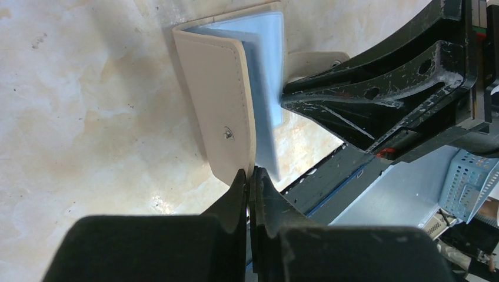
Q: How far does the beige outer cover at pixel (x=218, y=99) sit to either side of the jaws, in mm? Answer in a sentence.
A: Laterally, the beige outer cover at pixel (x=218, y=99) lies away from the gripper tips by 20 mm to the left.
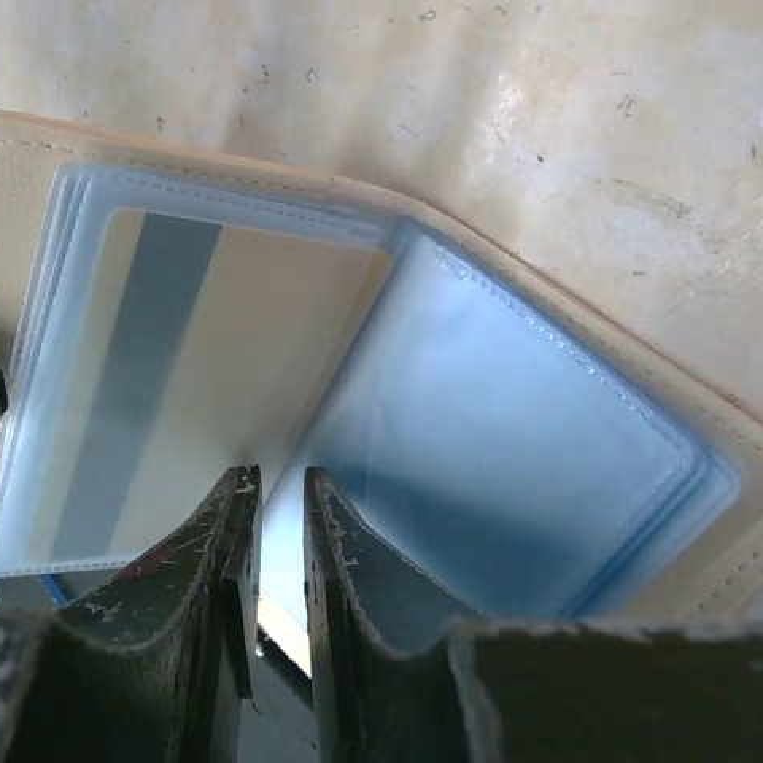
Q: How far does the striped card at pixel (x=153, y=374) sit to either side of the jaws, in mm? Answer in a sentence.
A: Laterally, the striped card at pixel (x=153, y=374) lies away from the gripper tips by 23 mm to the left.
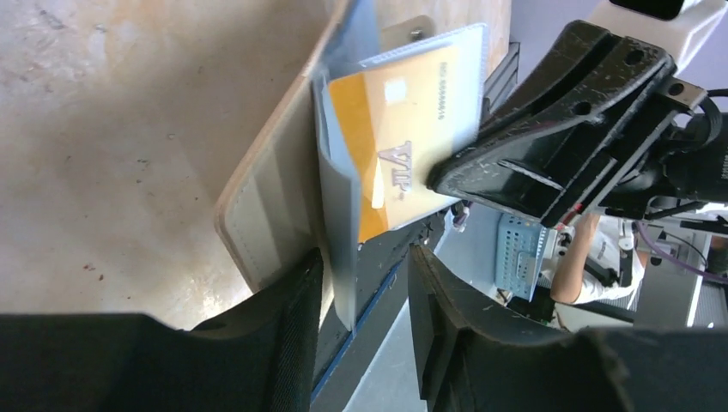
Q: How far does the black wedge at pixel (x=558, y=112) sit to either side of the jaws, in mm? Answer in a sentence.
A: Laterally, the black wedge at pixel (x=558, y=112) lies away from the gripper tips by 91 mm to the right.
